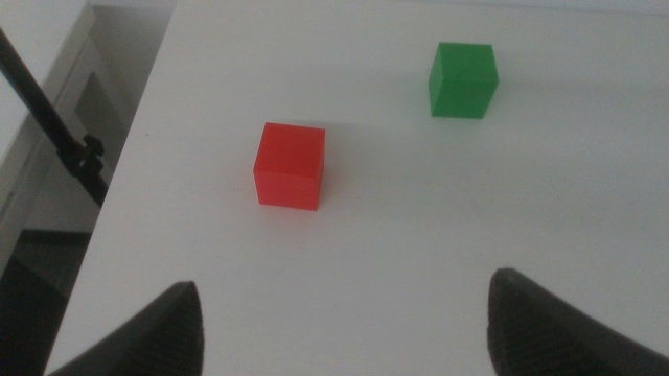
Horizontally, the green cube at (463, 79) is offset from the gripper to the right.
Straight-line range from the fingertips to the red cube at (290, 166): 10.1in.
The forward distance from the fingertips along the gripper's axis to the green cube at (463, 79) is 13.2in.
